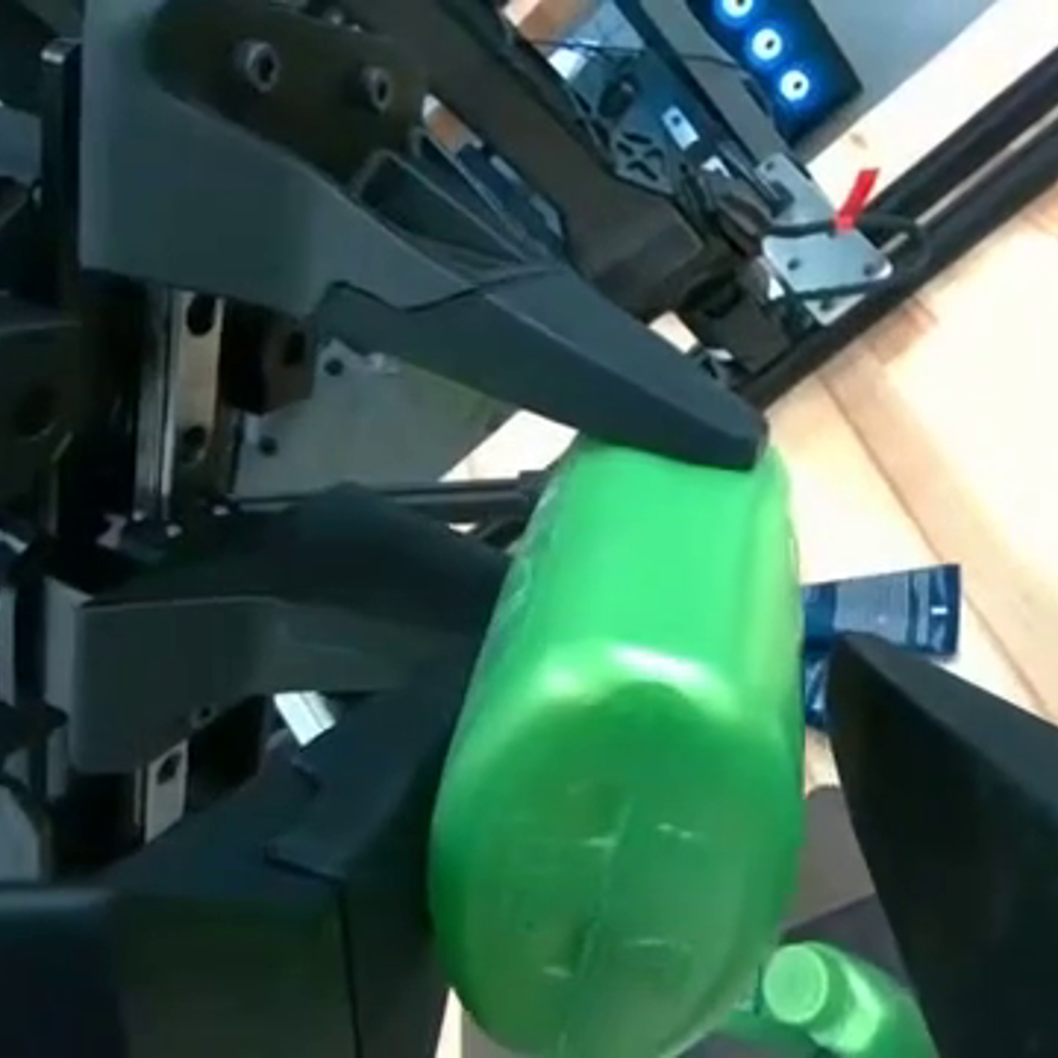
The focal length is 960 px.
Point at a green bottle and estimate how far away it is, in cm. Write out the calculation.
Pixel: (615, 827)
Edge pixels: (453, 741), (802, 764)
Apparent span = √((802 - 453)² + (764 - 741)²) = 350 px
True span ≈ 2.5 cm
Depth = focal length · true span / apparent span = 960 · 2.5 / 350 = 6.9 cm
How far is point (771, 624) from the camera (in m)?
0.078
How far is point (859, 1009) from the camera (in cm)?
28.2
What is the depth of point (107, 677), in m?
0.122
